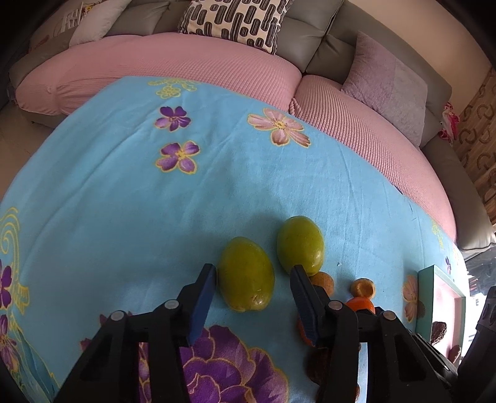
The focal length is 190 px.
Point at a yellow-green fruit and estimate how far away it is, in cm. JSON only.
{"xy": [245, 270], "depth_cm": 11.3}
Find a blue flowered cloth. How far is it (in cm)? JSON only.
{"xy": [138, 191], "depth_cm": 13.6}
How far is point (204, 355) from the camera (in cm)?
9.9
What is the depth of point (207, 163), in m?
0.17
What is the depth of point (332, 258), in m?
0.17
